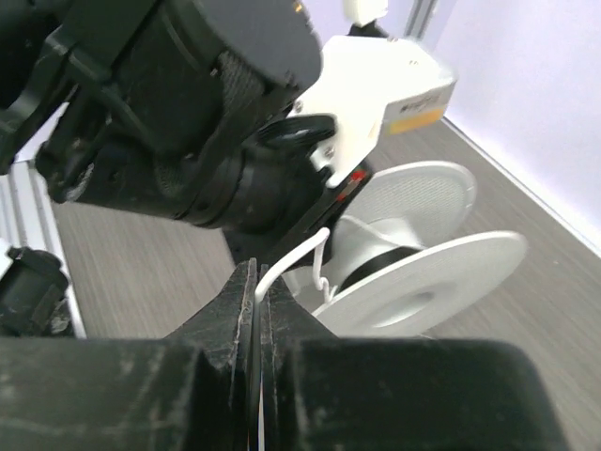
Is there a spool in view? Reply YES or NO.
YES

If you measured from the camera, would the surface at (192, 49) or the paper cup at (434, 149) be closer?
not in the image

